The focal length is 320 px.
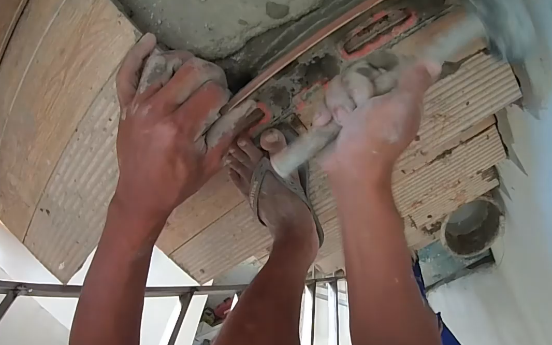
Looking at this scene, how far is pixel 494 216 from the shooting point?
3.672 feet

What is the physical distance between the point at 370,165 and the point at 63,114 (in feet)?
1.004

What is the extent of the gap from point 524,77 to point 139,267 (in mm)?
561

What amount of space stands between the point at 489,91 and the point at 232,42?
1.313 ft

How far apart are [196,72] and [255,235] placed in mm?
419

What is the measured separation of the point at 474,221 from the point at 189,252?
1.189 metres

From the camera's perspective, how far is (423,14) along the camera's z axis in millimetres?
359

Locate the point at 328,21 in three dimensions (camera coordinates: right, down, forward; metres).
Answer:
(0.043, -0.135, 0.259)

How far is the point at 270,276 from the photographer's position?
0.401 metres

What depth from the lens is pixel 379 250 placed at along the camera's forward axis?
254 millimetres

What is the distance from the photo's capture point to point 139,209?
0.813ft

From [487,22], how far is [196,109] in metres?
0.262

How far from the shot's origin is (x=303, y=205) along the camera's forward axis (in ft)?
1.565

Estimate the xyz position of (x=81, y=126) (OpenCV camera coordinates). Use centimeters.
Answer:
(-20.3, -5.4, 28.5)

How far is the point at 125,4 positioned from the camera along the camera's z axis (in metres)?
0.246

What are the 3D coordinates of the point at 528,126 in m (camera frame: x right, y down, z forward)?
(0.455, -0.102, 0.445)

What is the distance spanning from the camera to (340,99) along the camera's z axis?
10.17 inches

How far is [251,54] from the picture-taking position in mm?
281
